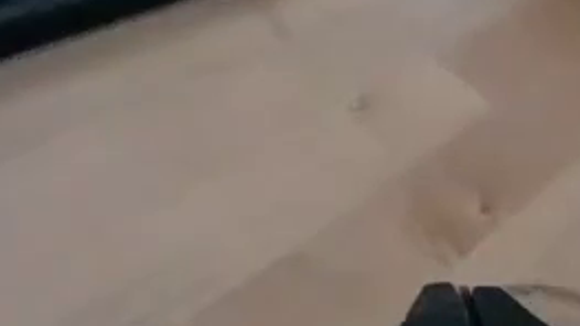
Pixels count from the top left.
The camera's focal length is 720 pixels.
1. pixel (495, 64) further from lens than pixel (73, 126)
yes
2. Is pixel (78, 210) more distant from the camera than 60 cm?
no
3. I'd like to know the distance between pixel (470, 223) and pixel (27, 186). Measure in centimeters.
16.3 cm
